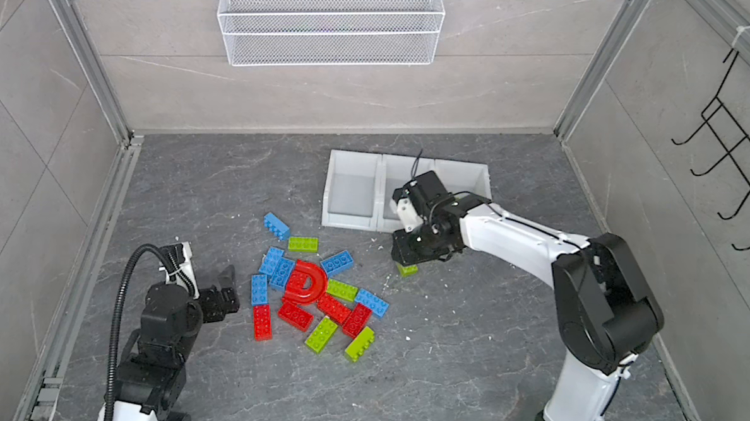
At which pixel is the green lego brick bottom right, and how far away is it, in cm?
(360, 343), 84.8 cm
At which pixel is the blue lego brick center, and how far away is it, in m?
(339, 263), 0.965 m
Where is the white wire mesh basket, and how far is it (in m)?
(286, 12), 0.935 m
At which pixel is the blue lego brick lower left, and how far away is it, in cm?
(258, 283), 93.5 cm
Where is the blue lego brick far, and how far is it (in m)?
(271, 221), 1.023 m
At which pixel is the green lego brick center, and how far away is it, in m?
(339, 288), 0.937 m
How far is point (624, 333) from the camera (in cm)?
49.5
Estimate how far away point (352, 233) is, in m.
1.03
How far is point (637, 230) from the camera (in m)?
1.00
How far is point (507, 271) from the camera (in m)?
0.98
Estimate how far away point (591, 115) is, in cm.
118.6
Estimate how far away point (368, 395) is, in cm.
81.9
